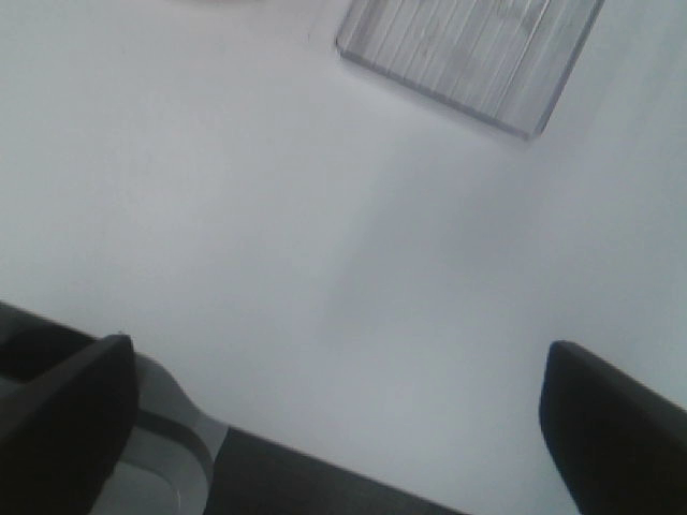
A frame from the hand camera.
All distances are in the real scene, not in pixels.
* **pixel (158, 280) / pixel (440, 490) distance:** 24.3cm
* **depth order pixel (440, 490) vs pixel (127, 426) - farther:** Pixel (440, 490)
* **straight-line distance pixel (127, 426) to pixel (540, 97):** 33.1cm
